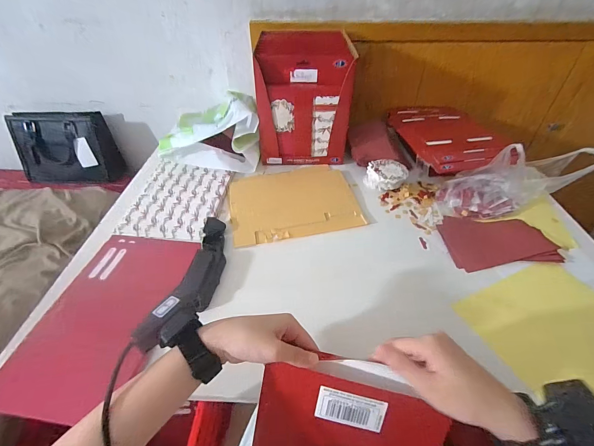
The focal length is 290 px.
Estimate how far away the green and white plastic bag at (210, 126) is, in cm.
71.9
